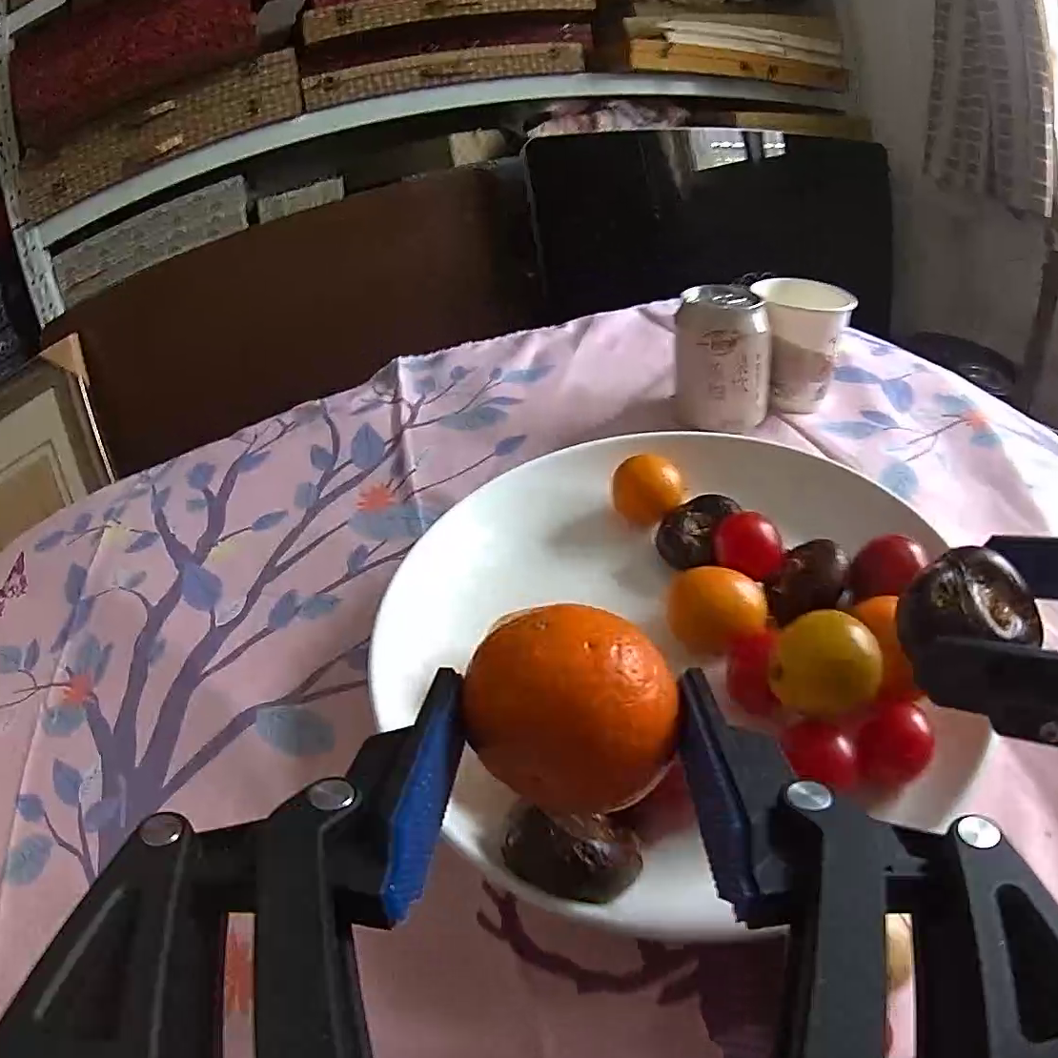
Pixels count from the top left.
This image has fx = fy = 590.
1. In this picture, how far from the camera is the orange @ 568,701, in millimetres? Answer in a sentence.
Seen from the camera, the orange @ 568,701 lies at a depth of 96 mm.
2. depth from camera for the white plate @ 541,534
In millimetres, please. Answer in a sentence.
The white plate @ 541,534 appears at a camera distance of 296 mm.
3. How far are the white plate @ 541,534 and the pink cloth @ 176,659 from each other, in millimetres? Answer in a sentence.
The direct distance between the white plate @ 541,534 and the pink cloth @ 176,659 works out to 211 mm.
4. Find the depth of the red tomato @ 748,542. In millimetres, please. Answer in a sentence.
From the viewpoint of this photo, the red tomato @ 748,542 is 239 mm away.
5. 20 mm of clearance, enough for the orange @ 568,701? (Y/N)
N.
6. For the log: distance between the red tomato @ 748,542 and the orange @ 568,701, in millimetres? Answer in a sentence.
The real-world distance between the red tomato @ 748,542 and the orange @ 568,701 is approximately 164 mm.
